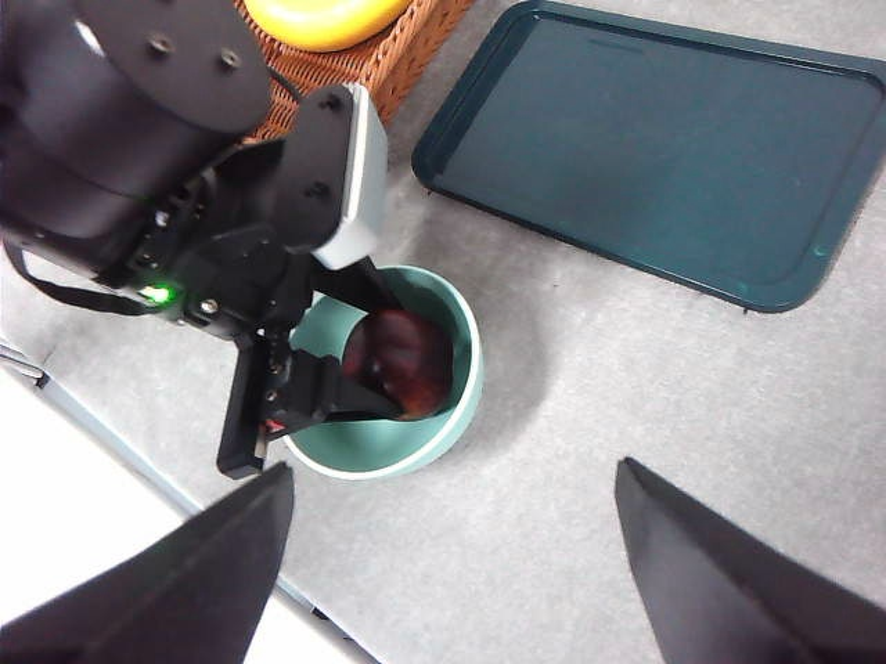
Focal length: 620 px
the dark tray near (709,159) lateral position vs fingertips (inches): right 6
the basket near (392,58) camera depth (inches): 16
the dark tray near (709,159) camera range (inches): 14
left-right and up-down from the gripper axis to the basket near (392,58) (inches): left 2 and up 4
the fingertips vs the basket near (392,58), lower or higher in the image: lower
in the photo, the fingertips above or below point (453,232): below
